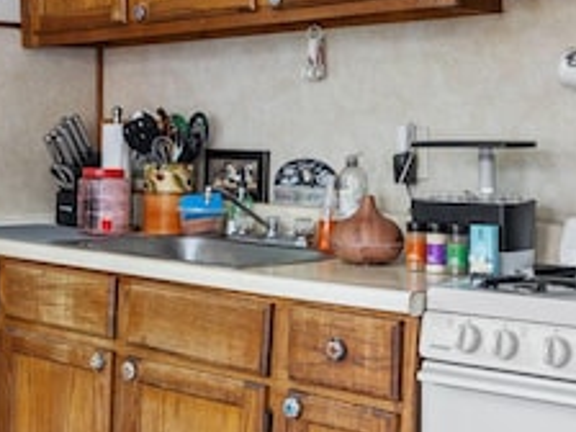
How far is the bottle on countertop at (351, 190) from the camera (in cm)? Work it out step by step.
Edges: (350, 154), (351, 215)
True span ≈ 15.5 cm
Span in pixels = √((351 - 350)² + (215 - 154)²) = 61 px
Focal length ≈ 1100 px
Distance from the camera = focal length · true span / span in pixels = 1100 · 15.5 / 61 = 279.5 cm
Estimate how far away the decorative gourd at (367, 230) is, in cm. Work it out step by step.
Edges: (331, 234), (403, 234)
True span ≈ 16.1 cm
Span in pixels = 403 - 331 = 72 px
Distance from the camera = focal length · true span / span in pixels = 1100 · 16.1 / 72 = 246.0 cm
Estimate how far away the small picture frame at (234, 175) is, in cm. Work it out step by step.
Edges: (205, 175), (270, 175)
True span ≈ 18.7 cm
Span in pixels = 270 - 205 = 65 px
Distance from the camera = focal length · true span / span in pixels = 1100 · 18.7 / 65 = 316.5 cm
